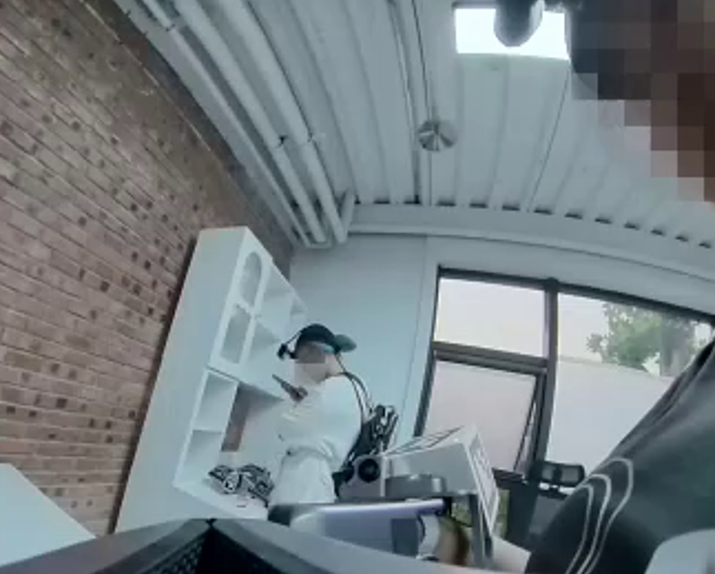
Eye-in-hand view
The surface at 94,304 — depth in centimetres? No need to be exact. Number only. 93
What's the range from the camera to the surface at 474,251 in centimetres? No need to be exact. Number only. 282
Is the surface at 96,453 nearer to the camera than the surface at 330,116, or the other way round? surface at 96,453
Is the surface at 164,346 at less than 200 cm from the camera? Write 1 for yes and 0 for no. 1
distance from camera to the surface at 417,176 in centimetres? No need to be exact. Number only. 265
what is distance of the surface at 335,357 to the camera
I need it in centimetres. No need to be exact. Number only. 144
